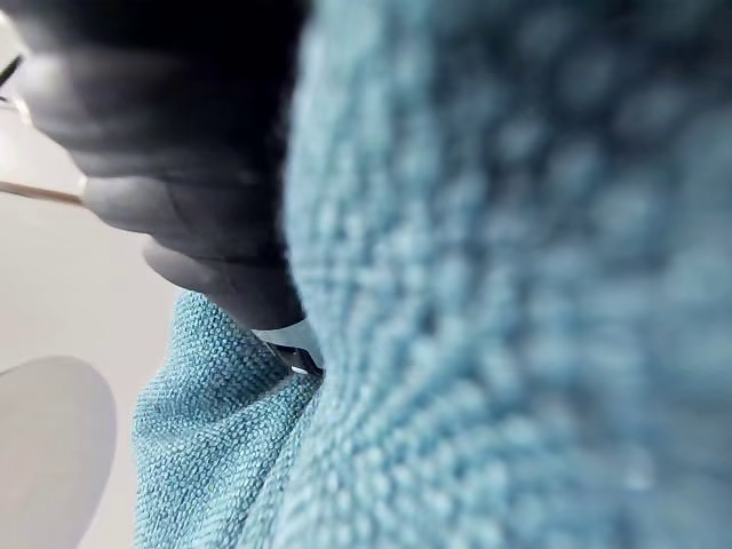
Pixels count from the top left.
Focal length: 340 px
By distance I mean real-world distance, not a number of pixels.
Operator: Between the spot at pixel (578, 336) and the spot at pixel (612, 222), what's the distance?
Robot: 14 mm
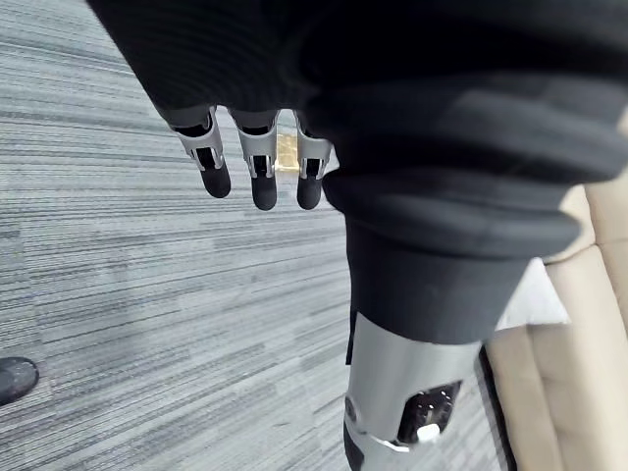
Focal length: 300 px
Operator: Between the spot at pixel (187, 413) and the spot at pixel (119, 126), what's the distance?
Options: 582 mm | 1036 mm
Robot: 582 mm
